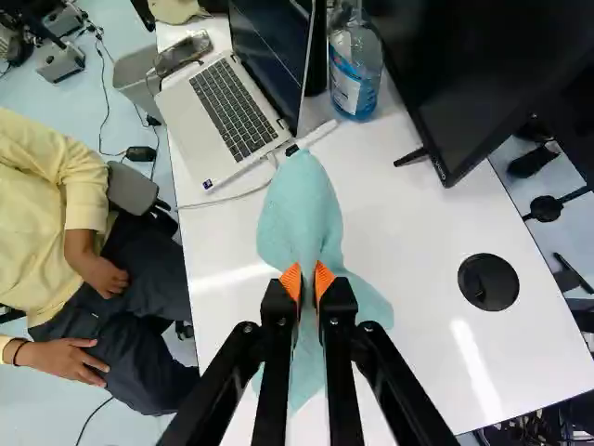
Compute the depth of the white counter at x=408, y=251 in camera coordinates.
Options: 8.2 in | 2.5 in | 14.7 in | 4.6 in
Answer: 14.7 in
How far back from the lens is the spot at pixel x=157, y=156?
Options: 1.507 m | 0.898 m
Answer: 1.507 m
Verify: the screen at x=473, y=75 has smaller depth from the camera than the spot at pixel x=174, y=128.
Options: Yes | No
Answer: Yes
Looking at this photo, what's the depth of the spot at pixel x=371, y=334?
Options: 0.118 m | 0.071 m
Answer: 0.118 m
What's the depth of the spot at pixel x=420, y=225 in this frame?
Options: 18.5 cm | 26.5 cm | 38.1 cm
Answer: 38.1 cm
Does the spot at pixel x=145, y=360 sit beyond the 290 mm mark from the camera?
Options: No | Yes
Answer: Yes
